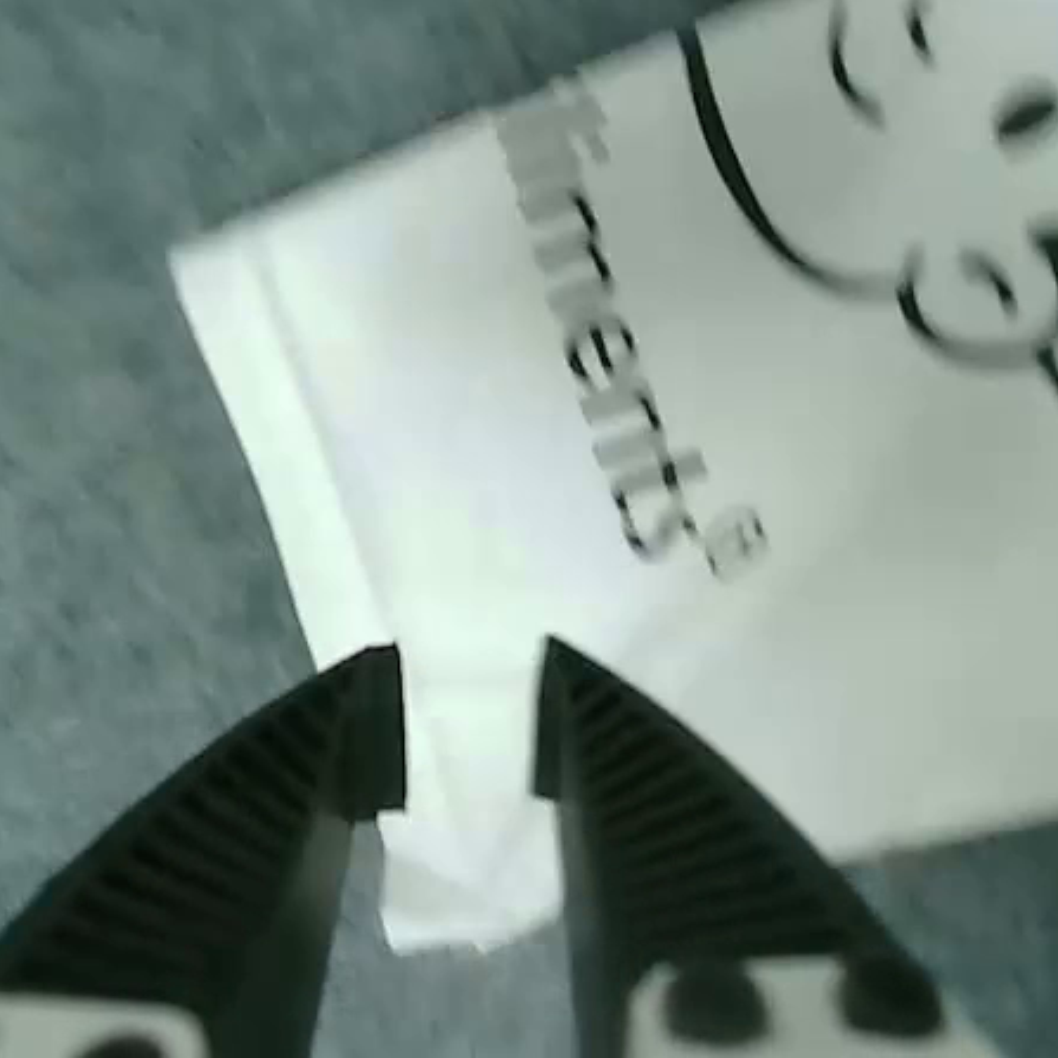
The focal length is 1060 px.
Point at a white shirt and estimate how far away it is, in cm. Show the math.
Position in the image: (848, 517)
Edge pixels: (665, 37), (927, 842)
Apparent size = sqrt((927 - 665)**2 + (842 - 37)**2) = 847 px
Actual size ~ 15.9 cm
Distance = focal length * actual size / apparent size = 1060 * 15.9 / 847 = 19.9 cm
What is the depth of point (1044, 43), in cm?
18.7
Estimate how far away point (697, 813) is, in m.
0.10
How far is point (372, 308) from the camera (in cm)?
21.1
